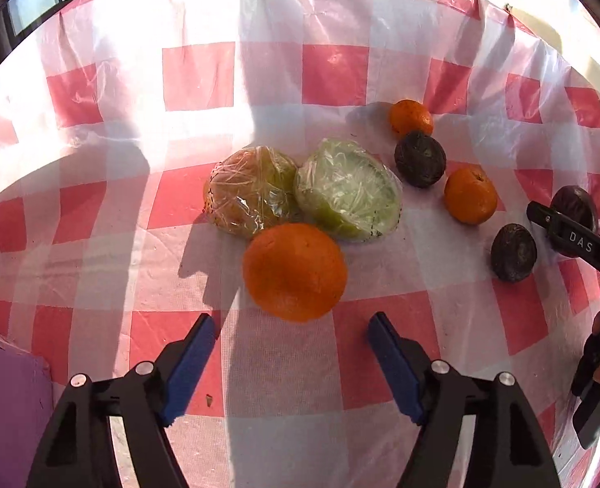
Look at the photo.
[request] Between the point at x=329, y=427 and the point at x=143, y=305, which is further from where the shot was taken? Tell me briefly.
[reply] The point at x=143, y=305.
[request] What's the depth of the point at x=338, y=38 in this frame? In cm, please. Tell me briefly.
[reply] Looks like 14.3 cm.
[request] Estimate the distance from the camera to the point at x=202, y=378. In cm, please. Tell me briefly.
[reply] Roughly 10.7 cm from the viewpoint.
